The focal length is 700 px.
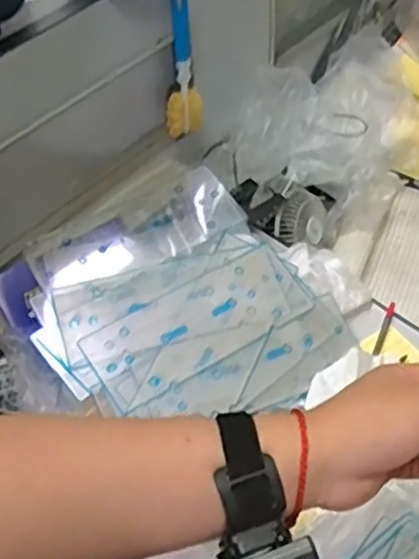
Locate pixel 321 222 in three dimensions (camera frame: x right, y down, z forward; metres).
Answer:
(0.168, -0.086, 1.058)

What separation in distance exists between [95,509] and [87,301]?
48.9 centimetres

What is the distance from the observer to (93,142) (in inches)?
35.96

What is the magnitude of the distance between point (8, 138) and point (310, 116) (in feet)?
1.50

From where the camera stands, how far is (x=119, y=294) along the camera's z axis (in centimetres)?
85.2

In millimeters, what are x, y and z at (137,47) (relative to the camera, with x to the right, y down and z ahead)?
(-89, -286, 853)

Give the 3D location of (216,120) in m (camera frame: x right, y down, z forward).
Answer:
(0.010, -0.245, 1.071)

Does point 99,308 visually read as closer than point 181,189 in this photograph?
Yes

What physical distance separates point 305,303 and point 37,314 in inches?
13.23

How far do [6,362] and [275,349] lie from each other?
0.32 meters

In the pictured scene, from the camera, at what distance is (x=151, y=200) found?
943 mm

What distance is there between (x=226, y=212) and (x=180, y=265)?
0.318ft

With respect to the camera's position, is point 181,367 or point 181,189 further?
point 181,189

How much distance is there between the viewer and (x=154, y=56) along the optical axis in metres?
0.90

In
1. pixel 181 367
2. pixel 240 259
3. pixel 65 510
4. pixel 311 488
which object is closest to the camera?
pixel 65 510

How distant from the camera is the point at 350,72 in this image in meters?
1.16

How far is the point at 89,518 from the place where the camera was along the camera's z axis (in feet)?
1.20

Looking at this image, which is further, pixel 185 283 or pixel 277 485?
pixel 185 283

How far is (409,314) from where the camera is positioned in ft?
3.45

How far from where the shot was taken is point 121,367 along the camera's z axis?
2.610ft

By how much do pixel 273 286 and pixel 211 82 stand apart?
347mm

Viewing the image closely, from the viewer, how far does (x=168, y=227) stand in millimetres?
927

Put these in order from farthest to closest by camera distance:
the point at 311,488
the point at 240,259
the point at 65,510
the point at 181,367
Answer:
the point at 240,259, the point at 181,367, the point at 311,488, the point at 65,510
